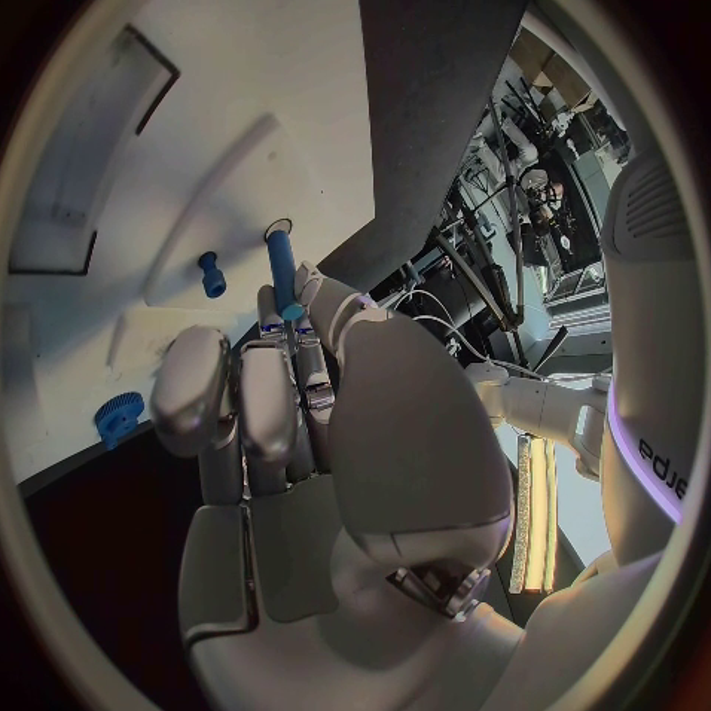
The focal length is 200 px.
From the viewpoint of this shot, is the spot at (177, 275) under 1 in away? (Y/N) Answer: N
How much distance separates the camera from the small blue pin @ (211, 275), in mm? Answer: 93 mm
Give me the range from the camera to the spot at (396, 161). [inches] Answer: 6.1 in
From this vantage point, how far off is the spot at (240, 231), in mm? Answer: 106 mm
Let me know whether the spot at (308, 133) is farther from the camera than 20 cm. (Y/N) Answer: N
